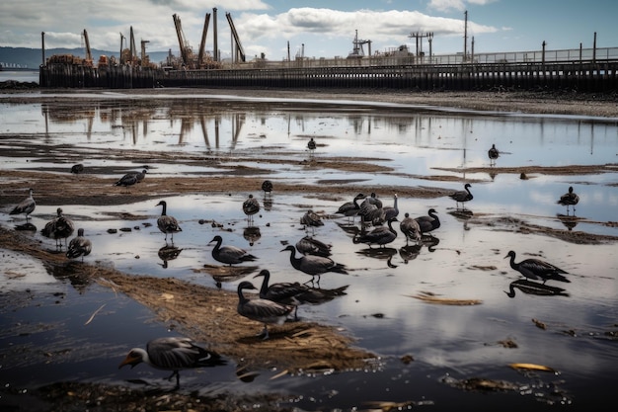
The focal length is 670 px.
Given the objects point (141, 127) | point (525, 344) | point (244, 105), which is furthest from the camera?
point (244, 105)

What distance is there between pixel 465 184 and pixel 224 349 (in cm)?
1166

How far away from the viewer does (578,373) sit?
23.1ft

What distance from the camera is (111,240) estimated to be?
1273cm

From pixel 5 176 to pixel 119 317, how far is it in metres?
13.3

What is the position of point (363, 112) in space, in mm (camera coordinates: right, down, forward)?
(4282, -7329, 52562)

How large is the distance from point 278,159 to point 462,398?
750 inches

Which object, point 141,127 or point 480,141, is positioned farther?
point 141,127

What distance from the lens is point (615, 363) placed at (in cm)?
730

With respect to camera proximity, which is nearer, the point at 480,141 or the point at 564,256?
the point at 564,256

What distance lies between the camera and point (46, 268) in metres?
10.9

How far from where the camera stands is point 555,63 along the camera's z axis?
7312cm

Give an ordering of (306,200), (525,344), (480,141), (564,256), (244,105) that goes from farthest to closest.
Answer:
1. (244,105)
2. (480,141)
3. (306,200)
4. (564,256)
5. (525,344)

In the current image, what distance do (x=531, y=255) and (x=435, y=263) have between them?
5.72ft

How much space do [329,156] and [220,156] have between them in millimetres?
4171

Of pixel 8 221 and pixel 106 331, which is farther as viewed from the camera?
pixel 8 221

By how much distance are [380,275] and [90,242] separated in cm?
491

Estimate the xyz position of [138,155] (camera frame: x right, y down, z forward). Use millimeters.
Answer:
(-6480, -1916, 25594)

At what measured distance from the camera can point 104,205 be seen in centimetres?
1612

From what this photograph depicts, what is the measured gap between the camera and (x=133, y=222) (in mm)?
14305

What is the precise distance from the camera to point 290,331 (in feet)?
27.5

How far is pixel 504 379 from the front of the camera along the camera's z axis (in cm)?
694

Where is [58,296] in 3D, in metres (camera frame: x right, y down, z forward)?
(-3.52, 1.28, 9.47)
